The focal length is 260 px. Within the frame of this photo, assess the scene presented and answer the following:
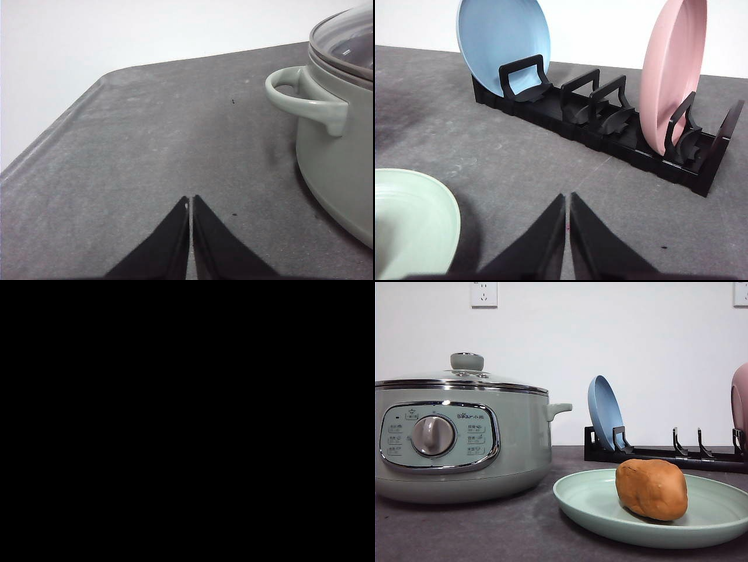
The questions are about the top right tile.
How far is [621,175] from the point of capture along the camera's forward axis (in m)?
0.329

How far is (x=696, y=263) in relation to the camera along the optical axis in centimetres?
23.2

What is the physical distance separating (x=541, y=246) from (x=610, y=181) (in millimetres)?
247

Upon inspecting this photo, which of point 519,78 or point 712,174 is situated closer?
point 712,174

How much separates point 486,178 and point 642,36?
53.2cm

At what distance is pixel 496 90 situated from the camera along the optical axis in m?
0.445

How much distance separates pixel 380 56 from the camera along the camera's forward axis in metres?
0.697

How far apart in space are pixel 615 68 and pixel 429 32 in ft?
1.757

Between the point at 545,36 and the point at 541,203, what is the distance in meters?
0.361

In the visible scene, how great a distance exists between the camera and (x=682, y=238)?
0.832 feet

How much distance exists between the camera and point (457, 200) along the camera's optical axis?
28.3 centimetres

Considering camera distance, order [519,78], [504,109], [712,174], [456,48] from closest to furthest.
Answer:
[712,174] → [504,109] → [519,78] → [456,48]

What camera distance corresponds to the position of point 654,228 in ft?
0.859

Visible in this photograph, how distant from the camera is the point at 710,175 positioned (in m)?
0.291

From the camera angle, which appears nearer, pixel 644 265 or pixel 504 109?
pixel 644 265

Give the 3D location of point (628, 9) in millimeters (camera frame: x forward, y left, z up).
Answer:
(627, -147, 307)

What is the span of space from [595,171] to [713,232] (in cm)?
14.0

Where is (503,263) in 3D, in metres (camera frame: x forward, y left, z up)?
(0.071, 0.017, -0.033)

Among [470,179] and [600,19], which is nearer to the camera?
[470,179]

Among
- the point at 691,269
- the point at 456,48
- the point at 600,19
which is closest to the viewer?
the point at 691,269

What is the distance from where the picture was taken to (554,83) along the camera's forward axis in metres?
0.586

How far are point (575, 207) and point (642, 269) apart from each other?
0.143 feet

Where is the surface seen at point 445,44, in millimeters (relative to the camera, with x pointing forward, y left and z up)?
(762, 347, 272)
